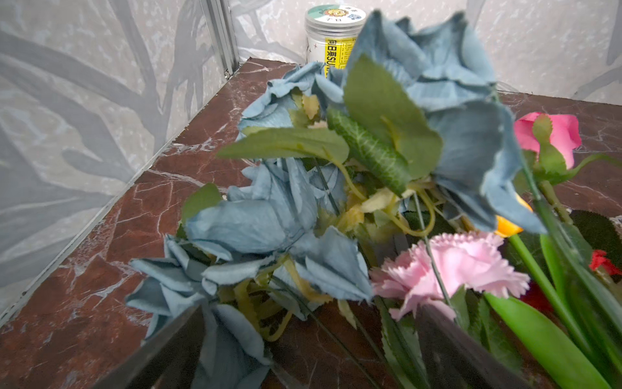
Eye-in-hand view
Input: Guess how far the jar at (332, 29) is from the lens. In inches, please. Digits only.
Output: 10.4
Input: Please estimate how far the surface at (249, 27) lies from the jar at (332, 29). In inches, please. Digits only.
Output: 8.1
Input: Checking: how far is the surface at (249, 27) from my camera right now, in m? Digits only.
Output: 0.388
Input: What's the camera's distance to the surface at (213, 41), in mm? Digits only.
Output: 389
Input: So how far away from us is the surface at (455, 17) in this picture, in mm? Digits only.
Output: 66
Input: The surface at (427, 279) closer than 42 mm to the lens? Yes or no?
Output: No
